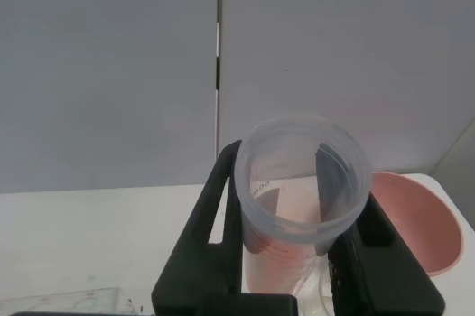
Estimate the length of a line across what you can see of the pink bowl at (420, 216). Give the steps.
Physical size ≈ 13.8 cm
Opposite edges: (389, 172), (454, 264)
Size in pixels = √((454 − 389)² + (264 − 172)²) = 113 px
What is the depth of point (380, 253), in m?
0.08
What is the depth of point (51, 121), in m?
0.33
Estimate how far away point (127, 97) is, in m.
0.33
